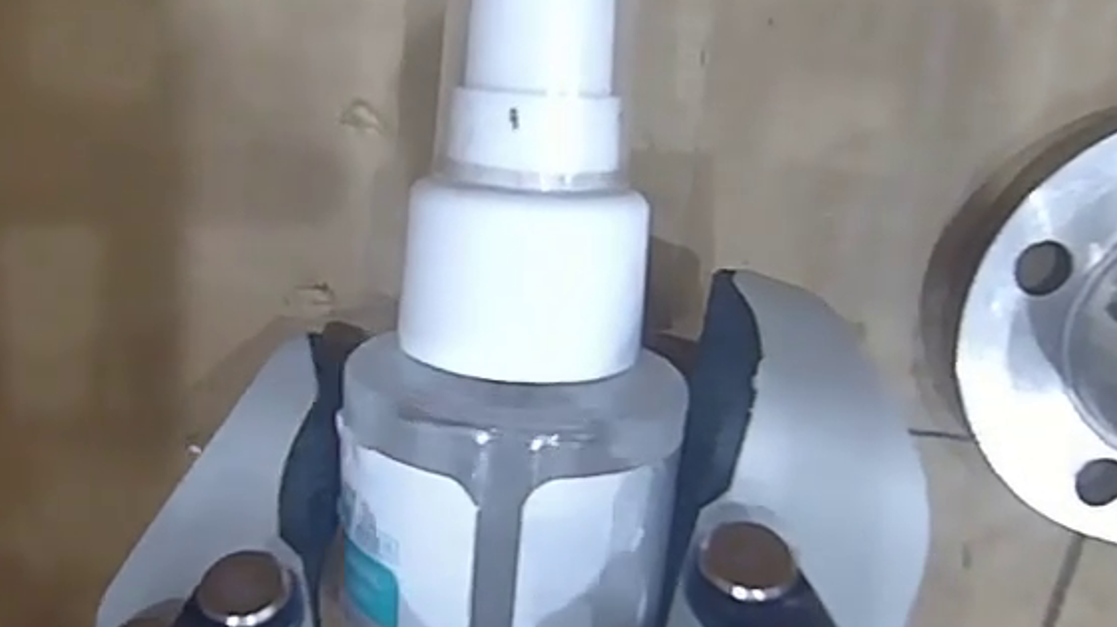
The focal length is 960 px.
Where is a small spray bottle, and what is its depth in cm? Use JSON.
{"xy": [512, 426], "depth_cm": 9.4}
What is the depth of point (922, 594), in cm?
13.4
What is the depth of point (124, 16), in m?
0.12
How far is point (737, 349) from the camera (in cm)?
10.7
